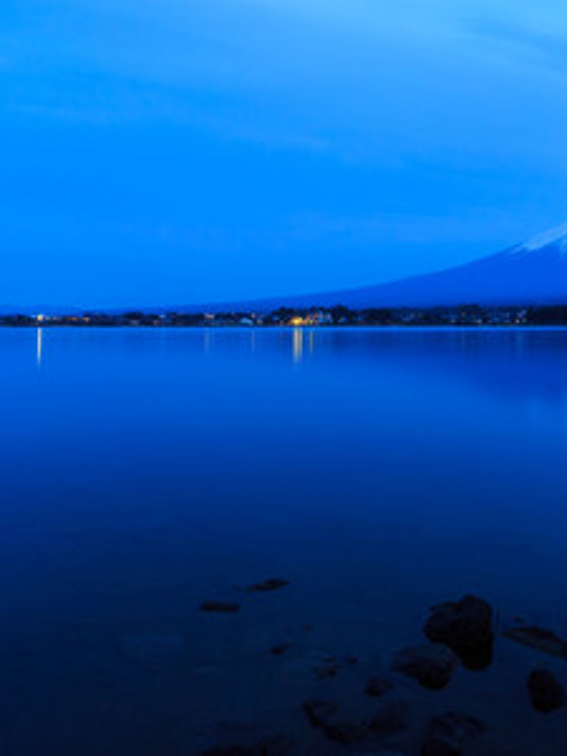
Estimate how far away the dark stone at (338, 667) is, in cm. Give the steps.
Opposite edges: (313, 672), (358, 659)
True span ≈ 38.5 cm
Span in pixels = √((358 - 313)² + (672 - 659)²) = 47 px
Focal length ≈ 810 px
Depth = focal length · true span / span in pixels = 810 · 38.5 / 47 = 663.5 cm
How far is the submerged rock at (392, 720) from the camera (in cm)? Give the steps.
Opposite edges: (369, 719), (410, 719)
True span ≈ 29.2 cm
Span in pixels = 410 - 369 = 41 px
Depth = focal length · true span / span in pixels = 810 · 29.2 / 41 = 576.9 cm
